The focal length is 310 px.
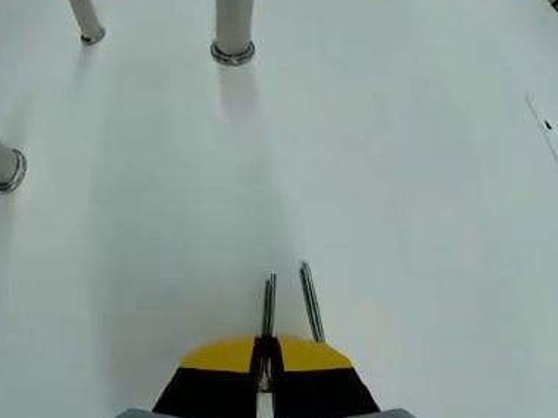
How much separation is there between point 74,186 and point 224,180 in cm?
7.8

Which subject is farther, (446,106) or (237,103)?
(446,106)

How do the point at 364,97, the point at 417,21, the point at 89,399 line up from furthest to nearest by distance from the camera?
the point at 417,21 → the point at 364,97 → the point at 89,399

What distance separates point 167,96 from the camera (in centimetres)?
15.6

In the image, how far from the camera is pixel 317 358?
3.63 inches

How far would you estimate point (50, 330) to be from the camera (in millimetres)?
108

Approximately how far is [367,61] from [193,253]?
0.540ft

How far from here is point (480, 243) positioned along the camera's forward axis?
160 mm

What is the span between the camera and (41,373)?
0.329 ft

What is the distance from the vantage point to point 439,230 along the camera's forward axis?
6.18 inches

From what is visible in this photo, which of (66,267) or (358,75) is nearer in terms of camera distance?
(66,267)

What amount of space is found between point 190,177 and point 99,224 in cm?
5.0

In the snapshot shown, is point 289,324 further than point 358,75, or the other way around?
point 358,75

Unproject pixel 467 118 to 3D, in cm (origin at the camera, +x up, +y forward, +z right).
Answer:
(6.4, 19.0, 13.8)

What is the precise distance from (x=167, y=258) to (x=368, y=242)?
0.311ft

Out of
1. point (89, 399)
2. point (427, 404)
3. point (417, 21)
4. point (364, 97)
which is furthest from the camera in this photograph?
point (417, 21)

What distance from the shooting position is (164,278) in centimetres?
12.7

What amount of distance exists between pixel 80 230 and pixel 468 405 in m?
0.231

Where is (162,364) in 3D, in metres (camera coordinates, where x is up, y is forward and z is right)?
(-0.067, 0.115, -0.048)

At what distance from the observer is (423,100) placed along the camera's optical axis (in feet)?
0.609

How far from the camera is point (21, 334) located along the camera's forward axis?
0.339 ft

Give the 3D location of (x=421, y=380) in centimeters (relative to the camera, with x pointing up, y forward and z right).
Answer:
(-8.7, 13.0, 7.5)

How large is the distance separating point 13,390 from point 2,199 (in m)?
0.105
